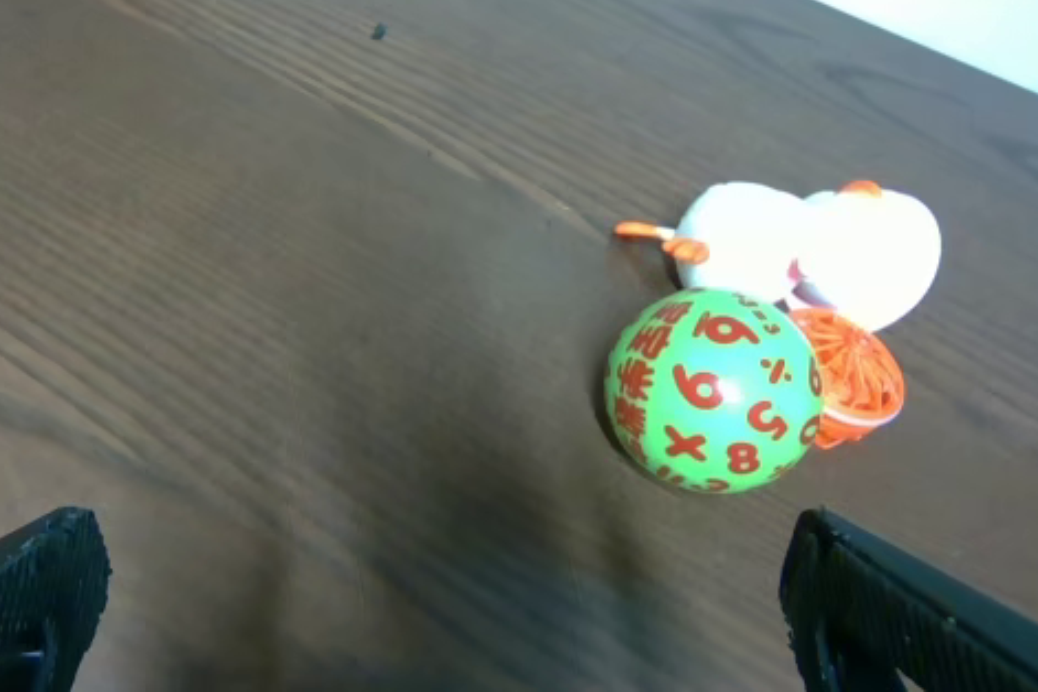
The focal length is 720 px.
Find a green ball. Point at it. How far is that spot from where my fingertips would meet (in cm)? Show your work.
Where the fingertips would meet: pixel (424, 549), depth ≈ 9.5 cm
Green ball: pixel (715, 404), depth ≈ 20.4 cm
Ahead = object depth - fingertip depth = 20.4 - 9.5 = 10.9 cm
Right of the fingertips ≈ 8.2 cm
Down from the fingertips ≈ -0.3 cm
Distance = √(ahead² + right² + down²) = √(10.9² + 8.2² + (-0.3)²) = 13.6 cm
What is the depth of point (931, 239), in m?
0.282
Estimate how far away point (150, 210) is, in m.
0.275
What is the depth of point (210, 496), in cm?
21.4
